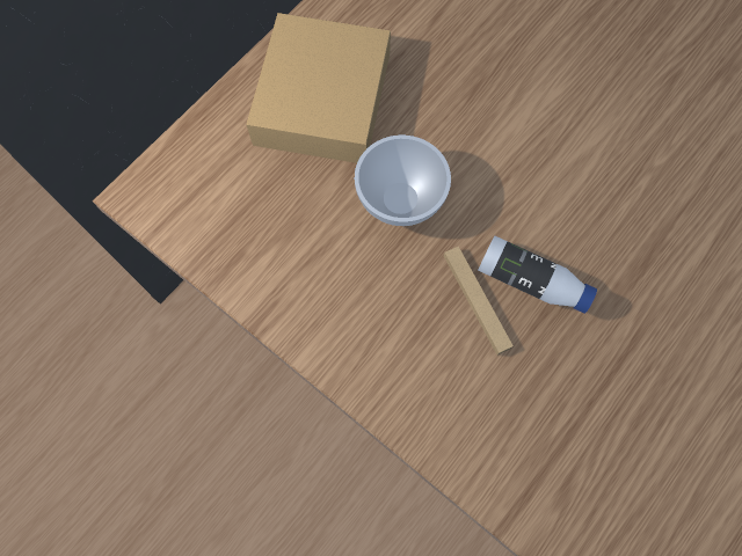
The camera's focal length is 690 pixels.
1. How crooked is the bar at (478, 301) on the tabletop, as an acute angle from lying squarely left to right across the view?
65 degrees
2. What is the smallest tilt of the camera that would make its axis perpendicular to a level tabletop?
19 degrees
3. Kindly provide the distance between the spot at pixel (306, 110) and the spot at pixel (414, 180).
15 cm
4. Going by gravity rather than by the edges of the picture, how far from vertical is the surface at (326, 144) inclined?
1 degree
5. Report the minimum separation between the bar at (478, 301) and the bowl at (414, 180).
4 cm
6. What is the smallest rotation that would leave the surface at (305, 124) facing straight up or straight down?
0 degrees
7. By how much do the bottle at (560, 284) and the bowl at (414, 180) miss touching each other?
7 cm
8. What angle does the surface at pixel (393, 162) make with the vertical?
34 degrees
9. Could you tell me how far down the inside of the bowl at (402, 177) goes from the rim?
5 cm
